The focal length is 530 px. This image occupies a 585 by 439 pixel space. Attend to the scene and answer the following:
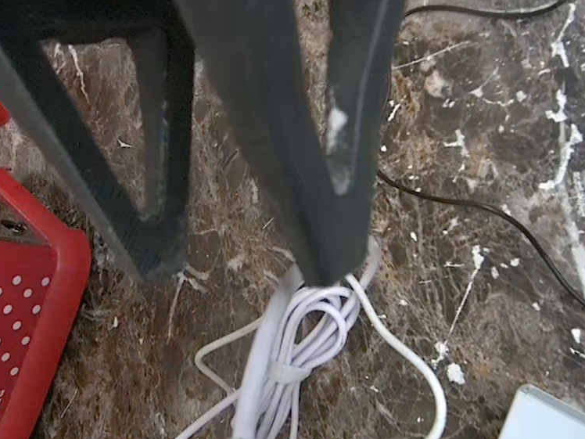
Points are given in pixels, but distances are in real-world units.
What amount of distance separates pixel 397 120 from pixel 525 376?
5.51 inches

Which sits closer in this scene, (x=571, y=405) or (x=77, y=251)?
(x=571, y=405)

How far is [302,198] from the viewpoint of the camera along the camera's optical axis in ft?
0.281

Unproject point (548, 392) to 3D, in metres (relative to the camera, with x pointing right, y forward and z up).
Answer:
(0.116, 0.263, -0.073)

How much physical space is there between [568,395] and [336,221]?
0.215 m

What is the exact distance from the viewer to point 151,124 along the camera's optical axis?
0.134 metres

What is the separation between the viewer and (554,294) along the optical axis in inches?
10.51

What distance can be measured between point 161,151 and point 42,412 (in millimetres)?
392

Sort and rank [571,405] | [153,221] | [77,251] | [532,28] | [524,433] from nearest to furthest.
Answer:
1. [153,221]
2. [524,433]
3. [571,405]
4. [532,28]
5. [77,251]

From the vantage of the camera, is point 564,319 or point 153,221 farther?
point 564,319

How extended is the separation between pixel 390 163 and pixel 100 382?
0.895 feet

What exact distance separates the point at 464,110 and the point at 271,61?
0.800 ft

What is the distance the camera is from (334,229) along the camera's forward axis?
3.71 inches

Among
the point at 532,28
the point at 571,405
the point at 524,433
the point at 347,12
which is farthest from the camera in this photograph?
the point at 532,28

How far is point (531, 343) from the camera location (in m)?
0.269

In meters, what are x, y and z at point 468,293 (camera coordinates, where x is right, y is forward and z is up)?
(0.088, 0.285, -0.034)

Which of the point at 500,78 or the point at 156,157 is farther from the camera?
the point at 500,78

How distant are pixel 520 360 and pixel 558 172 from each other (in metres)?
0.087

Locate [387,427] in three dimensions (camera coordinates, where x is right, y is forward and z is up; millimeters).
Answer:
(48, 297, -103)

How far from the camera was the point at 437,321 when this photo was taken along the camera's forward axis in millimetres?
290

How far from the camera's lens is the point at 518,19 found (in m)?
0.288

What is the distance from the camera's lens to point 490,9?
0.967 feet

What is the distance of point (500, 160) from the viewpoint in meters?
0.284
